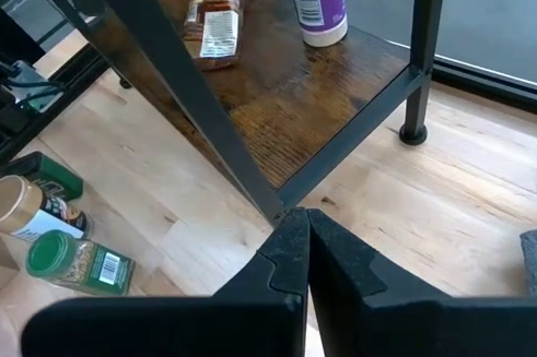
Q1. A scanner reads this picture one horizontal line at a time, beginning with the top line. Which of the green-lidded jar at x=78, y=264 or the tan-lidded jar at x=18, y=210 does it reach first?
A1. The tan-lidded jar

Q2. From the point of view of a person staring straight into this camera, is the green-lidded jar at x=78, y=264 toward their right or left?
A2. Right

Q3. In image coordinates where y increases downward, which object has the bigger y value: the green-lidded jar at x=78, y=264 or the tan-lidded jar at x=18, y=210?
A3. The green-lidded jar

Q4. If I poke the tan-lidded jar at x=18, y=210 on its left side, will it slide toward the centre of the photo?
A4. Yes

